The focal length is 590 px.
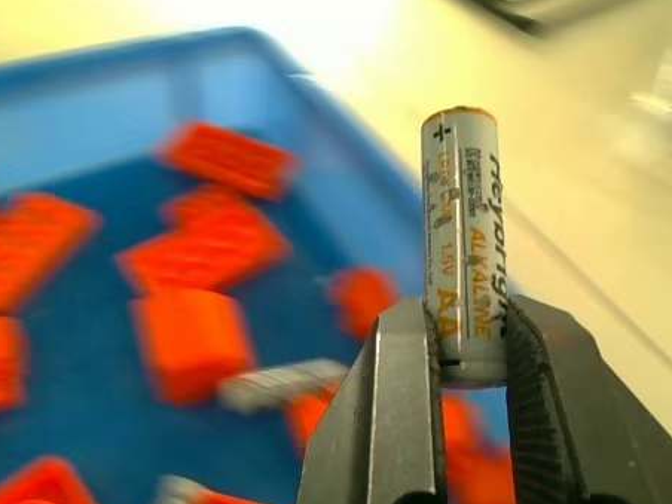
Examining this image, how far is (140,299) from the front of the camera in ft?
0.82

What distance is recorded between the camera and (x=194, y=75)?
0.997 ft

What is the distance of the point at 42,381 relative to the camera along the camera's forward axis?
0.22 meters

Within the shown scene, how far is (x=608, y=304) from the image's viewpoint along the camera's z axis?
11.22 inches

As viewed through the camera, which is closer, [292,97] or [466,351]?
[466,351]

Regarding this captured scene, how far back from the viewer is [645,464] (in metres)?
0.06

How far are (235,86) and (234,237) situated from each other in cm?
9.4

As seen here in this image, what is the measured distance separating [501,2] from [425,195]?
424mm

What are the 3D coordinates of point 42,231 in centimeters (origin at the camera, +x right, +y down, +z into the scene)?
(-12.8, -0.9, 26.6)

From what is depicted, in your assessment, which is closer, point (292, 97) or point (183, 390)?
point (183, 390)

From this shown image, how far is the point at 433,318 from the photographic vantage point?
94 millimetres

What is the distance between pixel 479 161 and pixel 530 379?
48 mm

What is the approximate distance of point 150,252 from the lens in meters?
0.26

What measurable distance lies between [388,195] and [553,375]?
179mm

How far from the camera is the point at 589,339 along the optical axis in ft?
0.25

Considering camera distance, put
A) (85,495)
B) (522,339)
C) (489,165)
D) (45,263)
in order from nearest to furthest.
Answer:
(522,339) < (489,165) < (85,495) < (45,263)

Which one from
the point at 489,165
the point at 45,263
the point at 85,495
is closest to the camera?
the point at 489,165

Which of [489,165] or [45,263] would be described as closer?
[489,165]

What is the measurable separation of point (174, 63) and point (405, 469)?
0.28 meters

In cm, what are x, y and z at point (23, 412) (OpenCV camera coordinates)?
(-11.1, 5.7, 21.3)

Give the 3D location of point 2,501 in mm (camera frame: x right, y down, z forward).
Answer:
(-103, 78, 184)

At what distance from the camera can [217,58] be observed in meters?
0.30
